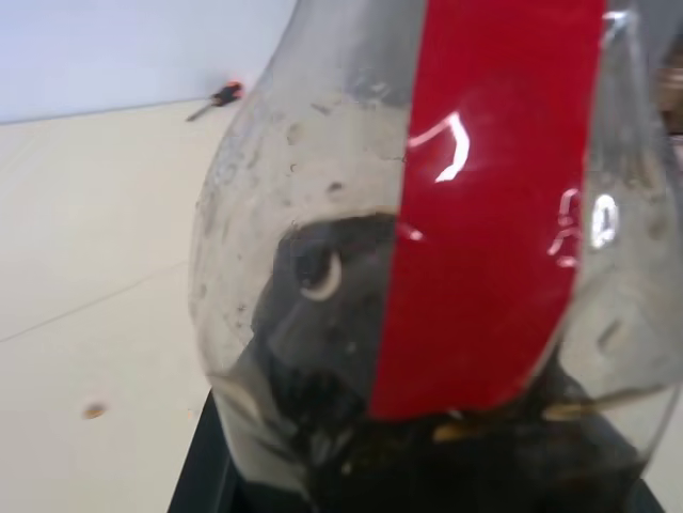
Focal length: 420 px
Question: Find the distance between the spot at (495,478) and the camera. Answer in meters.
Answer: 0.058m

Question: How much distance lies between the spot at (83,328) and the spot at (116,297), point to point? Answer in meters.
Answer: 0.031m

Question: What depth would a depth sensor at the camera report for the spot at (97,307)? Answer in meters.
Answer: 0.264m

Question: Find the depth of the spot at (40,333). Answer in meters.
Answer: 0.240m

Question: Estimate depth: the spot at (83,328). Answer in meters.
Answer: 0.248m

